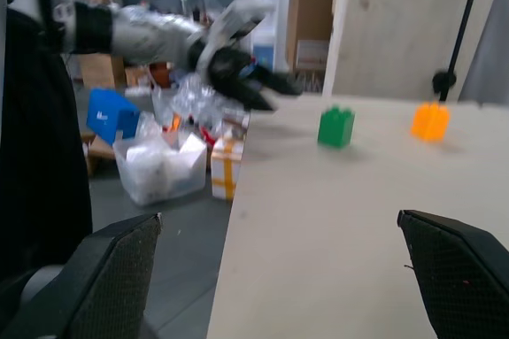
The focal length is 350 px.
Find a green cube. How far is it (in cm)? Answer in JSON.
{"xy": [335, 128], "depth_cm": 42.0}
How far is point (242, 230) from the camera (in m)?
0.28
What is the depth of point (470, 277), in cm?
7.1
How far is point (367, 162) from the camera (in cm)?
40.4
